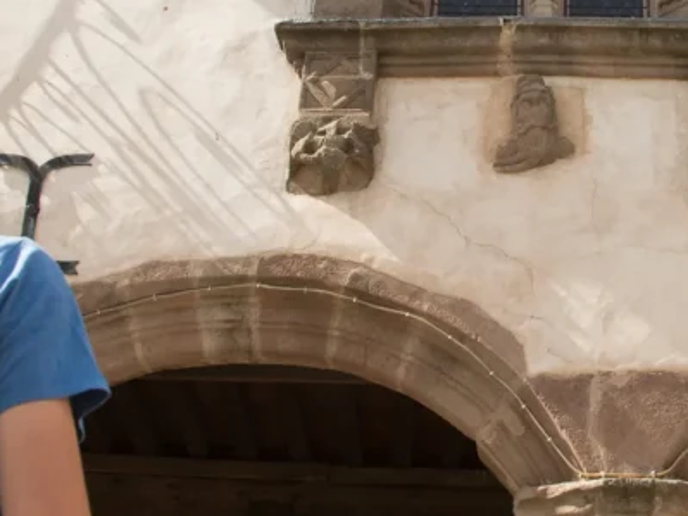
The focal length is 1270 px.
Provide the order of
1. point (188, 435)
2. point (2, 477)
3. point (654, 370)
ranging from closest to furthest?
1. point (2, 477)
2. point (654, 370)
3. point (188, 435)

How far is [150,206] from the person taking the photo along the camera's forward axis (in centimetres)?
458

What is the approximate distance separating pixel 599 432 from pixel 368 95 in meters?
1.47

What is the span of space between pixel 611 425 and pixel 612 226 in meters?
0.71

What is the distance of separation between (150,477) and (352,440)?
0.99m

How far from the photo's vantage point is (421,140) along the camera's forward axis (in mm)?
4493

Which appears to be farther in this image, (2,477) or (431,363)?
(431,363)

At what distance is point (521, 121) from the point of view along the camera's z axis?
4391mm

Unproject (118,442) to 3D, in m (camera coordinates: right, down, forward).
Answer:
(-1.03, 0.86, 6.23)

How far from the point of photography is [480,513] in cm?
602

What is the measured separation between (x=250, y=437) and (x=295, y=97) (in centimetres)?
207

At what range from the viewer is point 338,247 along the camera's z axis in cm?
435

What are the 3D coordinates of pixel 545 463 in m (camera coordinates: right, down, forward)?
(0.63, 0.64, 3.96)

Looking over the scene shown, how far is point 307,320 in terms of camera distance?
171 inches

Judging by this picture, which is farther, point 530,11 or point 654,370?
point 530,11

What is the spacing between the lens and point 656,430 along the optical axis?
3.89 metres

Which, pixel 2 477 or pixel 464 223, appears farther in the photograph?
pixel 464 223

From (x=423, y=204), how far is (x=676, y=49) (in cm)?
107

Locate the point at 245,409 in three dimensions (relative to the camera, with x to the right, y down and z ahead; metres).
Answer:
(-0.43, 0.68, 5.95)

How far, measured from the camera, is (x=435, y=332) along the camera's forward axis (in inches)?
164

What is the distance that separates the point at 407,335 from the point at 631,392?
0.77m

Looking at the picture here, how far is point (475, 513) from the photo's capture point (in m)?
6.02

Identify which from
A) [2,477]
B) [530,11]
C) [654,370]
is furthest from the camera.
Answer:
[530,11]
